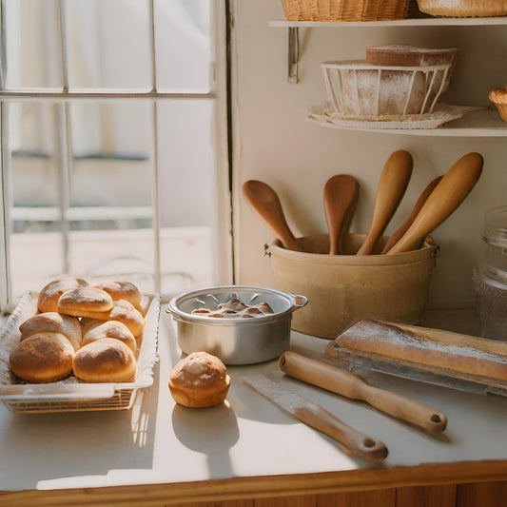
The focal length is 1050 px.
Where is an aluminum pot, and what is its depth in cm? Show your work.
Pixel: (236, 329)
Edge pixels: (176, 321), (289, 324)
Size in the image = √((289 − 176)² + (324 − 321)²) = 113 px
Physical size ≈ 17.1 cm
Depth = focal length × physical size ÷ size in the image = 1050 × 17.1 ÷ 113 = 158.9 cm
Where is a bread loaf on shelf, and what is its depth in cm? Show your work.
Pixel: (409, 55)
Edge pixels: (366, 54), (455, 55)
Size in the image = √((455 − 366)² + (55 − 54)²) = 89 px
Physical size ≈ 13.1 cm
Depth = focal length × physical size ÷ size in the image = 1050 × 13.1 ÷ 89 = 154.6 cm
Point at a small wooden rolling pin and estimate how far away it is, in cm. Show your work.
Pixel: (360, 391)
Edge pixels: (281, 359), (446, 425)
Size in the image = √((446 − 281)² + (425 − 359)²) = 178 px
Physical size ≈ 25.3 cm
Depth = focal length × physical size ÷ size in the image = 1050 × 25.3 ÷ 178 = 149.2 cm
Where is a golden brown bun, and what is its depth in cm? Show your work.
Pixel: (121, 316)
Edge pixels: (84, 312), (144, 321)
Size in the image = √((144 − 84)² + (321 − 312)²) = 61 px
Physical size ≈ 9.4 cm
Depth = focal length × physical size ÷ size in the image = 1050 × 9.4 ÷ 61 = 161.8 cm
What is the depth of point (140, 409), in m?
1.480
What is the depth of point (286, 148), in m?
1.850
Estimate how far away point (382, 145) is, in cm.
186.2
